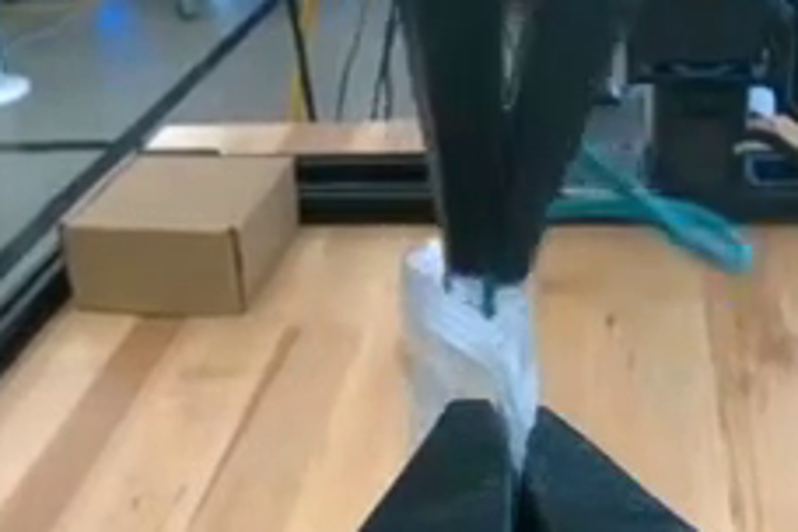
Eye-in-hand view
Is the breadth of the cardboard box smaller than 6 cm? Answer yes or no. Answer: No.
